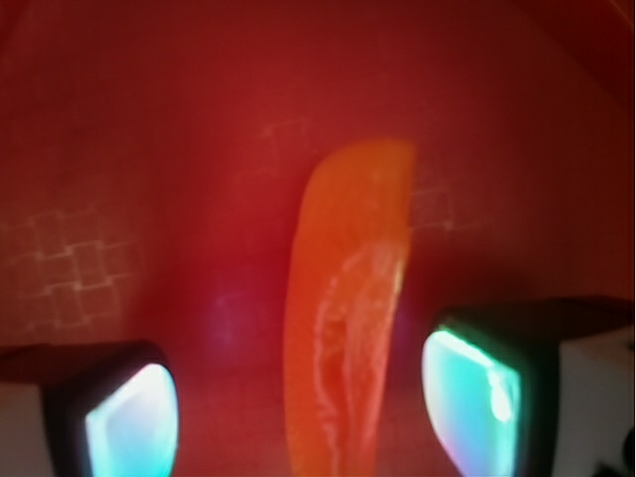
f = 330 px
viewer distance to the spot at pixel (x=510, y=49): 70 mm
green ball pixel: not in the image
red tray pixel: (x=128, y=149)
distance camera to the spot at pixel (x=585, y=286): 76 mm
